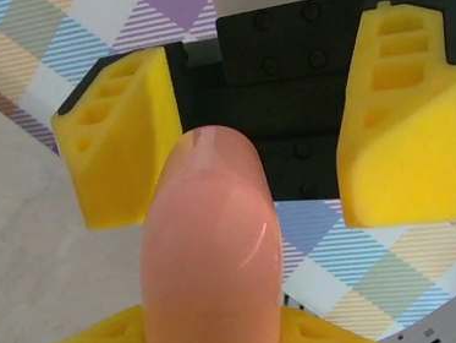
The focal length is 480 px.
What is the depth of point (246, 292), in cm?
6.2
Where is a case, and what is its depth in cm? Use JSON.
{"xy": [208, 277], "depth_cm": 6.1}
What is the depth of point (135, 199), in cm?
12.4
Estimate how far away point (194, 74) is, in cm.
18.0
